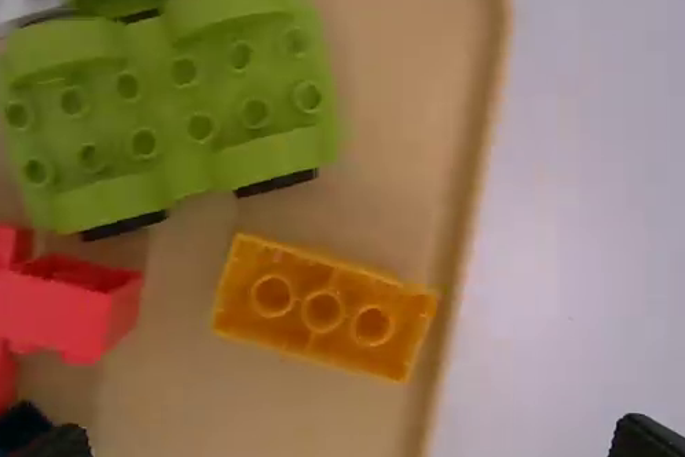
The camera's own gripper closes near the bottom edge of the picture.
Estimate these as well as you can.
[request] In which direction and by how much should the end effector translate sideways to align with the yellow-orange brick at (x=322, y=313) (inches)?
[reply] 0.3 inches left
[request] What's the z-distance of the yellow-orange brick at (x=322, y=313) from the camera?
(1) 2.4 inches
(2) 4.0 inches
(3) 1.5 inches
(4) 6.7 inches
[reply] 4
